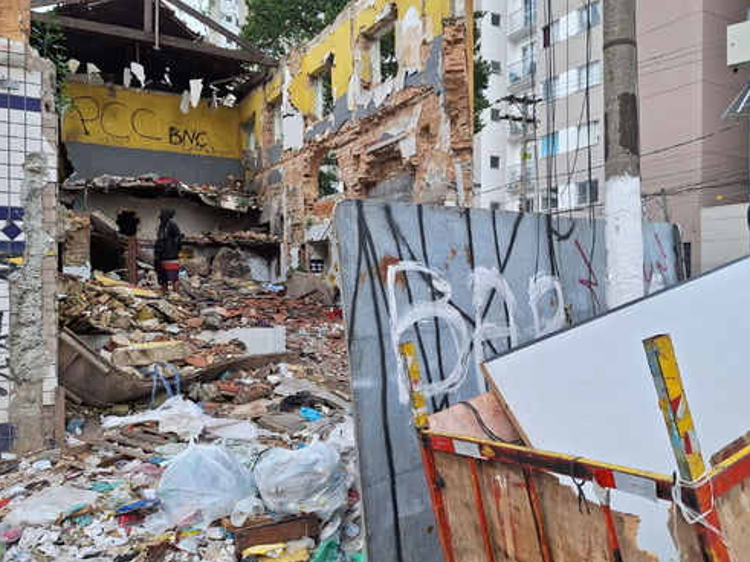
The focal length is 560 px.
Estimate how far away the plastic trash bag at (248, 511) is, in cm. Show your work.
Endpoints: (229, 519), (262, 502)
Actual span ≈ 21.8 cm
Span in the image = √((262 − 229)² + (519 − 502)²) = 37 px
Distance = focal length × actual span ÷ span in the image = 560 × 21.8 ÷ 37 = 329.9 cm
